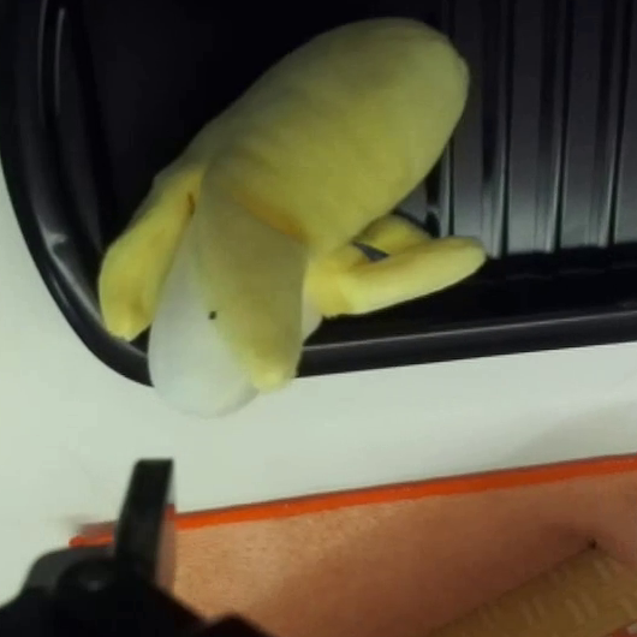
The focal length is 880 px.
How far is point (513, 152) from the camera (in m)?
0.273
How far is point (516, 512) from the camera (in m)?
0.329
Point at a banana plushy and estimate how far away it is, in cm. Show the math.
Pixel: (346, 126)
Opposite edges: (105, 327), (461, 116)
Size in the image = √((461 − 105)² + (327 − 116)²) = 414 px
Real size ≈ 11.4 cm
Distance from the camera = focal length × real size / size in the image = 880 × 11.4 / 414 = 24.2 cm
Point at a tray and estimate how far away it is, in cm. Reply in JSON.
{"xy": [618, 333], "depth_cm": 27.8}
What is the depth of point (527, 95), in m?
0.267
